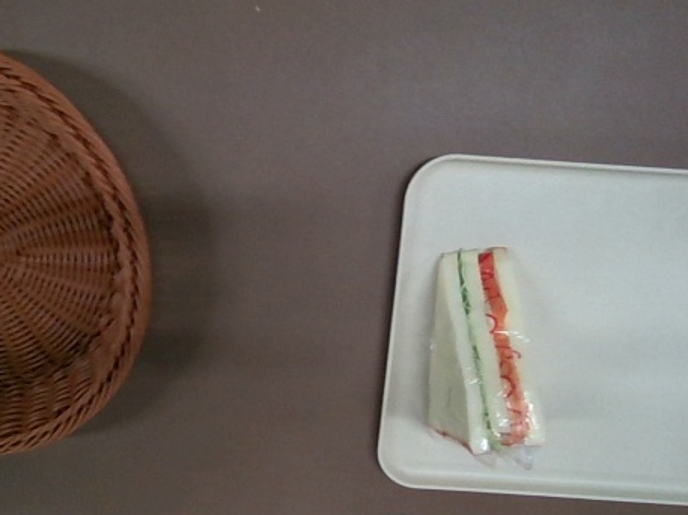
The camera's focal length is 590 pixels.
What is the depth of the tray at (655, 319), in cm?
47.5
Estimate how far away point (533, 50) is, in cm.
39.4
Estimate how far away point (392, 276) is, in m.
0.440
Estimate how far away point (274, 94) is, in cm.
40.8
